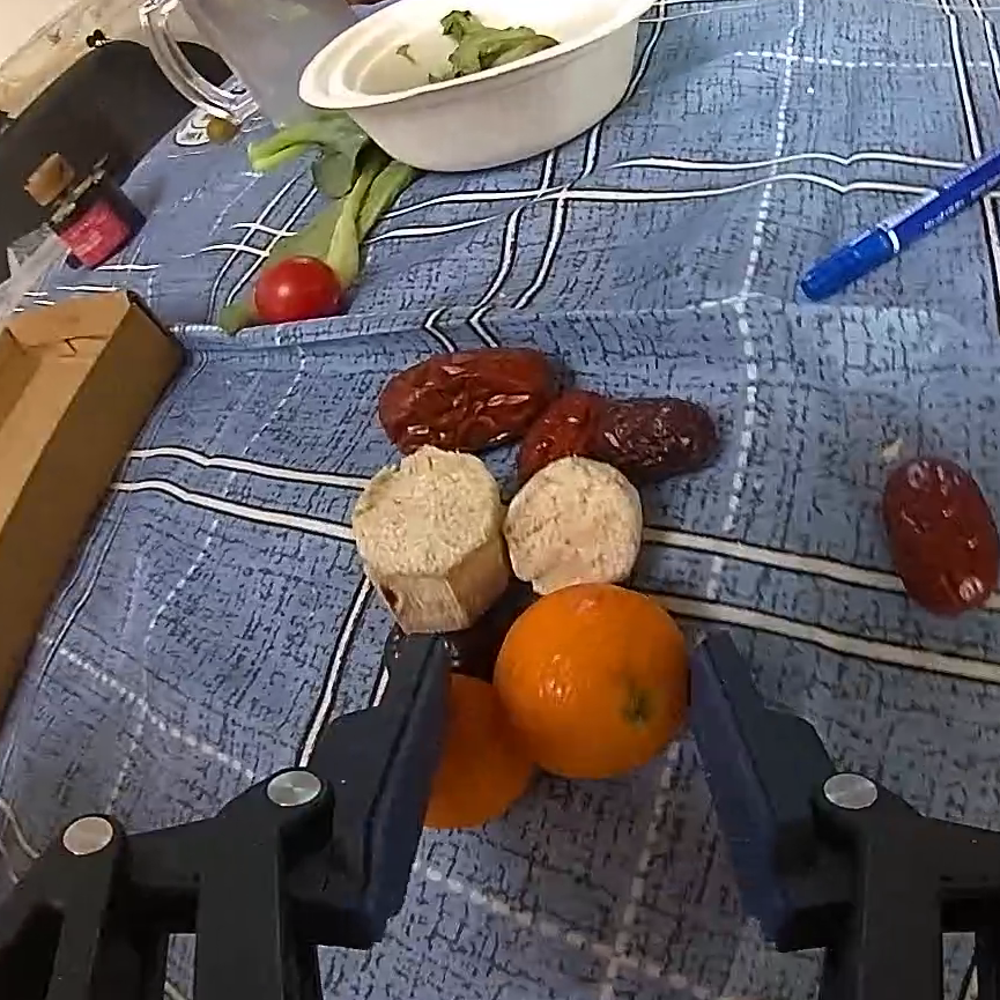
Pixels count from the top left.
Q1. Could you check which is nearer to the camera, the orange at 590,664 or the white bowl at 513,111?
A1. The orange

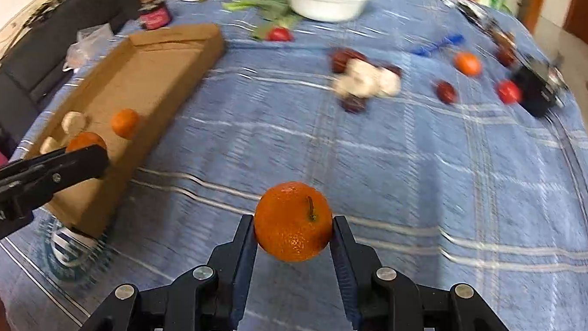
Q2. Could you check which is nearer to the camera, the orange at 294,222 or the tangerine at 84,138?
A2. The orange

